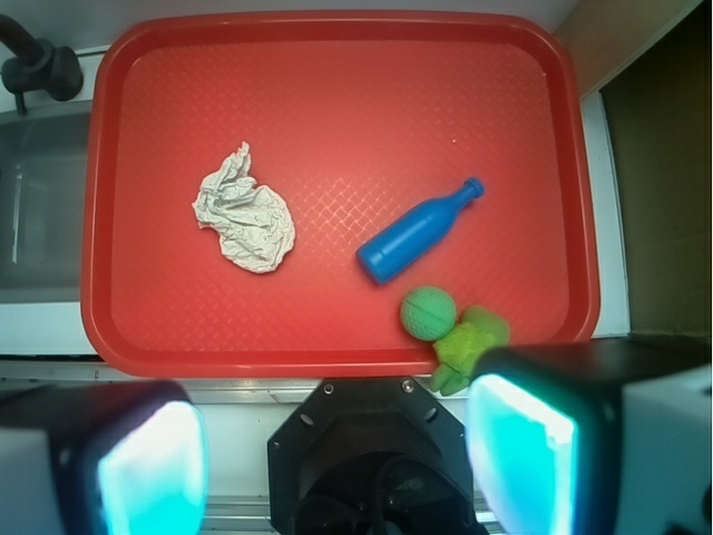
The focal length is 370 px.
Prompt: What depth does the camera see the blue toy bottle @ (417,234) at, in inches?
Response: About 10.8in

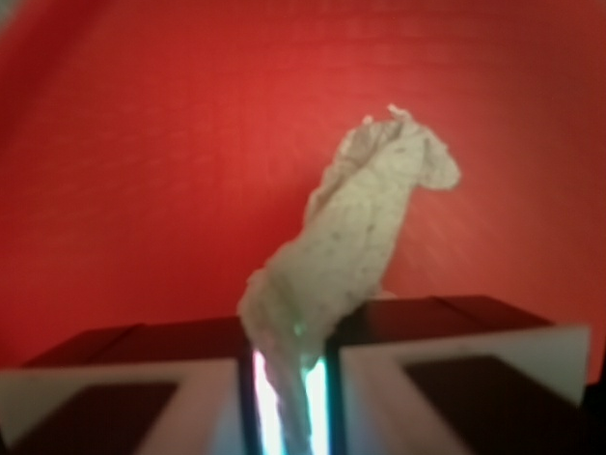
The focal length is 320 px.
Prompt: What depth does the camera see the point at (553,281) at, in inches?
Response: About 3.8in

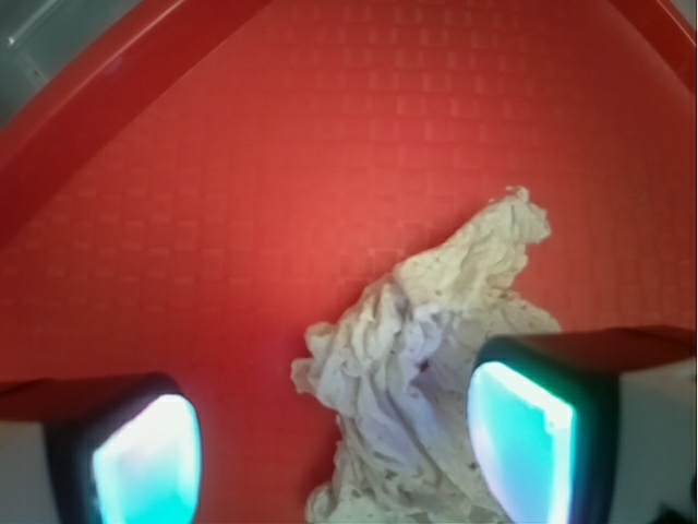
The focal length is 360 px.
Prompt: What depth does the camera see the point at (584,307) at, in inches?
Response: About 4.1in

